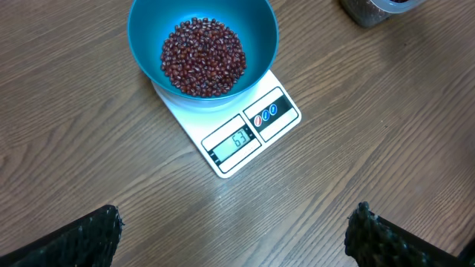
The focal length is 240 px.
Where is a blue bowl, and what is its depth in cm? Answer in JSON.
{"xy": [246, 15], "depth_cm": 31.5}
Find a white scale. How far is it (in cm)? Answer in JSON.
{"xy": [233, 126], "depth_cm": 33.1}
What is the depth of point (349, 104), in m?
0.387
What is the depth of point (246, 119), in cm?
33.6
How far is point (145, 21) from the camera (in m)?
0.280
